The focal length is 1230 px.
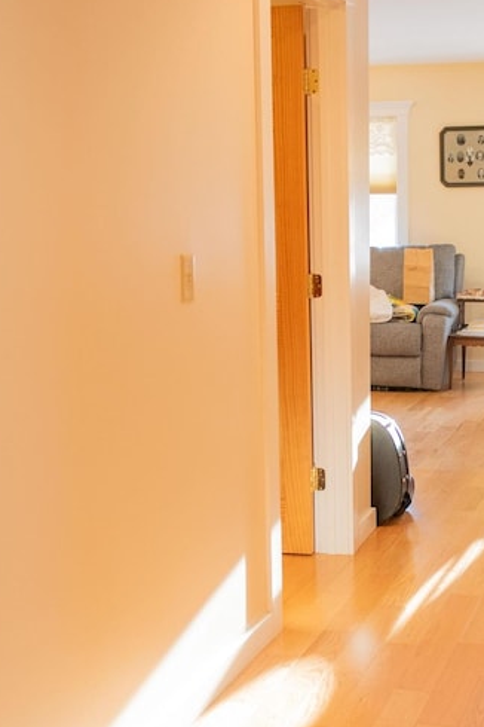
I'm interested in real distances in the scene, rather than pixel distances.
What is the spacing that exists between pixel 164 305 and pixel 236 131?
0.69 meters

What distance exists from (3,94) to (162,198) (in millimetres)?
695

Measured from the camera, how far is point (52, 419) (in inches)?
93.9

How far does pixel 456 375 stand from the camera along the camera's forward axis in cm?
904

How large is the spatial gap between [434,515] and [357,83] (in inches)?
70.9

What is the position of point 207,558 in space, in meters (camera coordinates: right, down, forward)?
(-0.09, 0.50, 3.18)

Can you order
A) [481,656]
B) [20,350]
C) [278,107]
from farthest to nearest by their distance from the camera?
[278,107]
[481,656]
[20,350]

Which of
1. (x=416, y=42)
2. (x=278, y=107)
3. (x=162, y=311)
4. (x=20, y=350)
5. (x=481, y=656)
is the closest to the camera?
(x=20, y=350)

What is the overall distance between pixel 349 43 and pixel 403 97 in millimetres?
5180

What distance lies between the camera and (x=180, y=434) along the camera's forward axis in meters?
2.99

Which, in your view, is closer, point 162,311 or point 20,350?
point 20,350

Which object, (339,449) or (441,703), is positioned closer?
(441,703)

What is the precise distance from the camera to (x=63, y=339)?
241 cm

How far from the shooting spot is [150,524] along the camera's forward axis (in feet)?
9.29

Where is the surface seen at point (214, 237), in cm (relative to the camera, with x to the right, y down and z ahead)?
(-7, -32, 315)

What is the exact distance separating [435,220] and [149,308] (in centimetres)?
694

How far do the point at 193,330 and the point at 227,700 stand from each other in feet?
3.26

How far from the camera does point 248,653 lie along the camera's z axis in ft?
11.4

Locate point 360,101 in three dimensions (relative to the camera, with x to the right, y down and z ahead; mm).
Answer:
(432, -952, 4516)

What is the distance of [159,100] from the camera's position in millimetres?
2825

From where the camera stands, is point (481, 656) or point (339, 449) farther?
point (339, 449)

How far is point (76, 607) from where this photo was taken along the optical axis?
250cm

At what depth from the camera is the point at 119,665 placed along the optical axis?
8.83 ft
